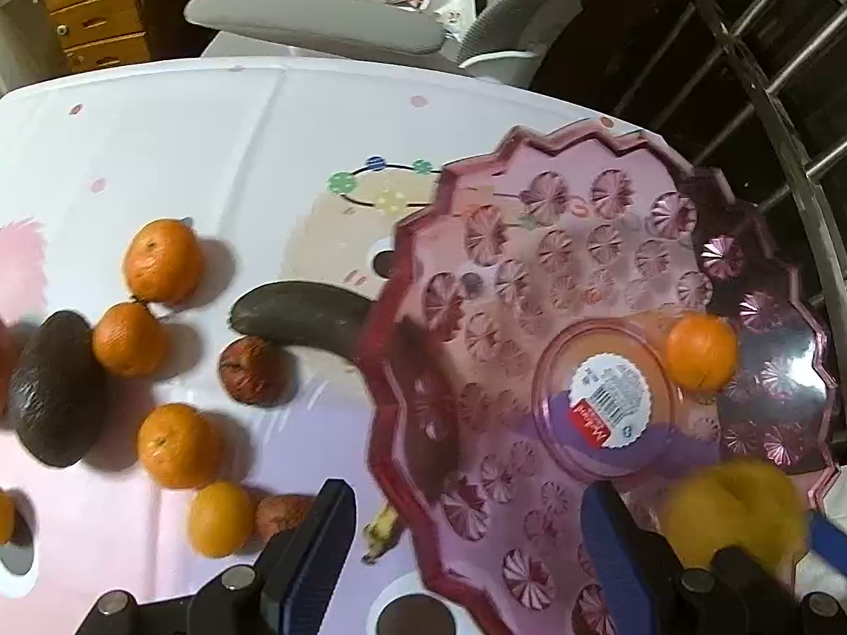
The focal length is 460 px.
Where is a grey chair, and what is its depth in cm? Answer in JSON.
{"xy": [317, 21], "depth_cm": 26.8}
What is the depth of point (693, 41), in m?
0.433
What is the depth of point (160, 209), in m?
0.221
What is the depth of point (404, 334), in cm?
17.3
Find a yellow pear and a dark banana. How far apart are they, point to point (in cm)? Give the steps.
Yellow pear: at (733, 518), depth ≈ 15.7 cm
Dark banana: at (299, 317), depth ≈ 20.4 cm
Difference across the image ≈ 20.6 cm
Depth difference = 20.4 − 15.7 = 4.7 cm
Straight-line distance = √(difference across the image² + depth difference²) = √(20.6² + 4.7²) = 21.1 cm
